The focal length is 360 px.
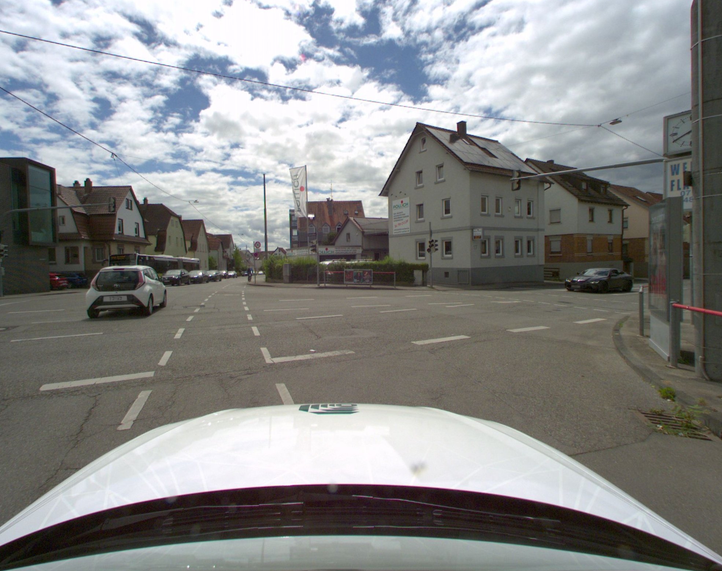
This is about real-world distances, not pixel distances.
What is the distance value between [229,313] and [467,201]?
21.0 metres

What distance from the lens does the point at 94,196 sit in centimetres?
3505

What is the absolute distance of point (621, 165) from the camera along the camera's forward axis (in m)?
14.5

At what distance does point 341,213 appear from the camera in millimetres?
63953

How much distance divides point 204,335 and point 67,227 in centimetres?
3576

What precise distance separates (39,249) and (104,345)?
27779mm

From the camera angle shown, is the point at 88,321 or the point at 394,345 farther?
the point at 88,321

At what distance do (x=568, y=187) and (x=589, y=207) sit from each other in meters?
2.76

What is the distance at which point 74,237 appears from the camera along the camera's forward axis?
102 feet

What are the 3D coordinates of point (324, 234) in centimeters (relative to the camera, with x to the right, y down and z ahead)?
(-660, -869, 6036)

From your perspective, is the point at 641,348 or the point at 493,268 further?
the point at 493,268

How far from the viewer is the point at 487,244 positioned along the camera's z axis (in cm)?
2767

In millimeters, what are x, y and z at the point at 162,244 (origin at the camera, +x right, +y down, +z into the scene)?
(-27939, -5611, 46985)

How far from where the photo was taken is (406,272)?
81.4ft

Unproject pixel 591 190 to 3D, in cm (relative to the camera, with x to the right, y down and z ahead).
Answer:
(2238, -928, 3723)

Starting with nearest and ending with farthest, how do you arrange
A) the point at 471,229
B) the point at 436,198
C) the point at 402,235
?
the point at 471,229
the point at 436,198
the point at 402,235

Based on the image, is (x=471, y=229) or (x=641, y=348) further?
(x=471, y=229)

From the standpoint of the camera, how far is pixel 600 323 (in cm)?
1080

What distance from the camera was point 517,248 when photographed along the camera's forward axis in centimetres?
2948

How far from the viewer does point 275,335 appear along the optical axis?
287 inches

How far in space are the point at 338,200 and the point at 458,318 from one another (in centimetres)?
5869

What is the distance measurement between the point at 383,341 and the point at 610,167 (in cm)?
1317

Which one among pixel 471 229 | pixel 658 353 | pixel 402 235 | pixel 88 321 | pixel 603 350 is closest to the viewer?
pixel 658 353
